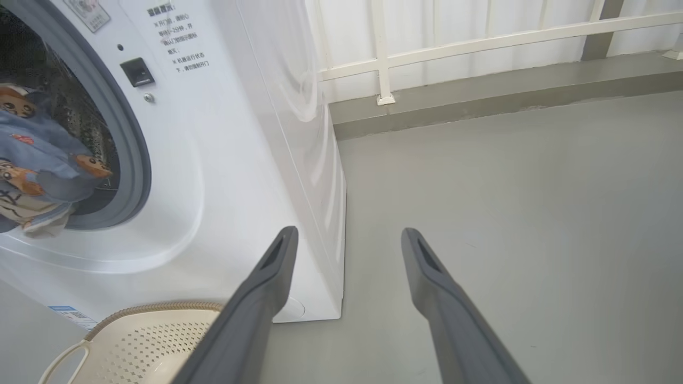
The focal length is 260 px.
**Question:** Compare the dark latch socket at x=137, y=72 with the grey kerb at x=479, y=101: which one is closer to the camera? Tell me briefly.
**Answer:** Going with the dark latch socket.

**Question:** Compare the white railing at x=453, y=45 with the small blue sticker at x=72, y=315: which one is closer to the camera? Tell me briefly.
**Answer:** Going with the small blue sticker.

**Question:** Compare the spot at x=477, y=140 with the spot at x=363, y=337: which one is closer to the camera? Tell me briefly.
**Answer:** Going with the spot at x=363, y=337.

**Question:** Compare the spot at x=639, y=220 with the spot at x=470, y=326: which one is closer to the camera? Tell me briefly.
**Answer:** Going with the spot at x=470, y=326.

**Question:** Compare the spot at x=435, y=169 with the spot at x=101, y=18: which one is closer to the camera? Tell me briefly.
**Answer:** Going with the spot at x=101, y=18.

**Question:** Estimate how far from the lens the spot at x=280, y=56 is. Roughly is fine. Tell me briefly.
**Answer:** About 32 centimeters from the camera.

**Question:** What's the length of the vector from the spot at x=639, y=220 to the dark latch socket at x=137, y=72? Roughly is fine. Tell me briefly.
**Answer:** Approximately 83 centimeters.

